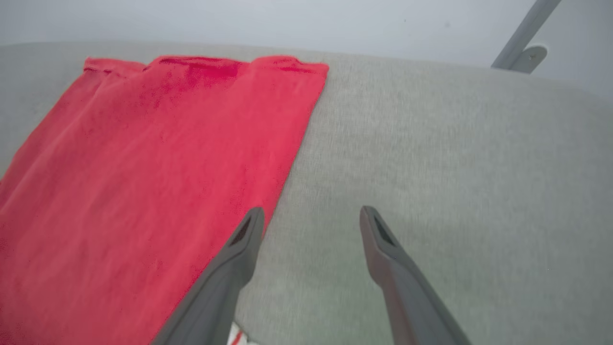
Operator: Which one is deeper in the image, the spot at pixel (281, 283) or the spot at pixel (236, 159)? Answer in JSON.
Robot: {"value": "spot at pixel (236, 159)"}
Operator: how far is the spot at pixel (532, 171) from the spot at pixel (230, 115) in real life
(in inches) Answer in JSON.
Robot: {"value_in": 12.3}
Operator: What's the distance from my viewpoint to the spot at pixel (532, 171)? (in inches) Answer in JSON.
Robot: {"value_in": 8.7}
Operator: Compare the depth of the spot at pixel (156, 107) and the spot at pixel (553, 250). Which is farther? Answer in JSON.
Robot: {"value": "spot at pixel (156, 107)"}
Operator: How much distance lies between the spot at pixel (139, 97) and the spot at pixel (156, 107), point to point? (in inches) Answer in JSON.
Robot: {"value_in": 0.9}
